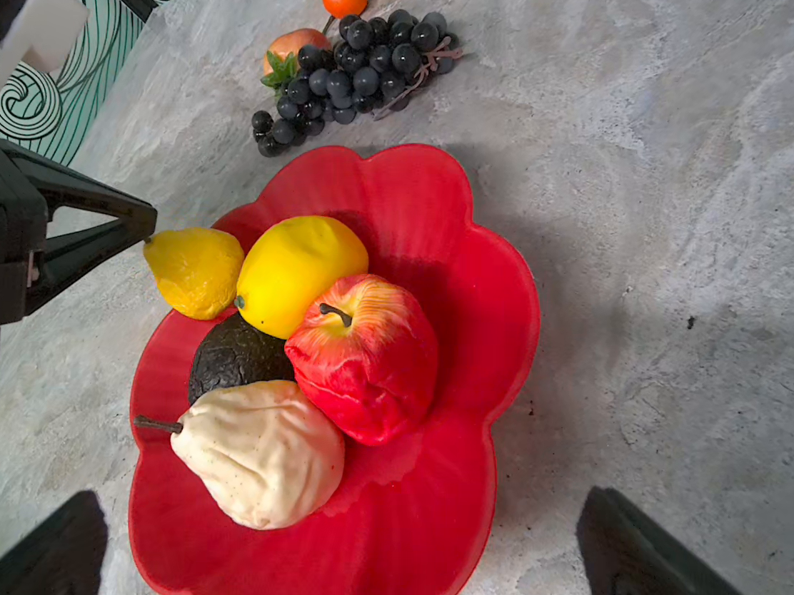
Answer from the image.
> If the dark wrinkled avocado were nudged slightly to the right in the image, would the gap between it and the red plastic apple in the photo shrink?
yes
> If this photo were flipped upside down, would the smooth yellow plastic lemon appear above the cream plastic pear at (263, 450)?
no
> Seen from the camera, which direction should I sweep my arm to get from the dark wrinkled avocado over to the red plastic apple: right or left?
right
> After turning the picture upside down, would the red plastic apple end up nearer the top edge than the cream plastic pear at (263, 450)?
no
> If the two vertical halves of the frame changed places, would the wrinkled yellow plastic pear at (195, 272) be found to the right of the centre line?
yes
